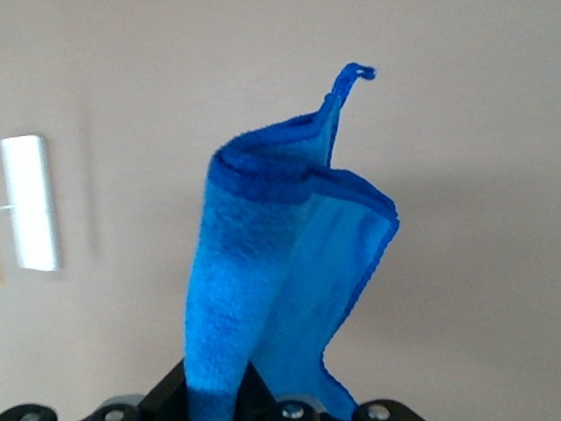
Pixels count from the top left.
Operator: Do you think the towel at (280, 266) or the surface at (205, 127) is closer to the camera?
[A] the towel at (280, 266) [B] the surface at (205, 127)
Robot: A
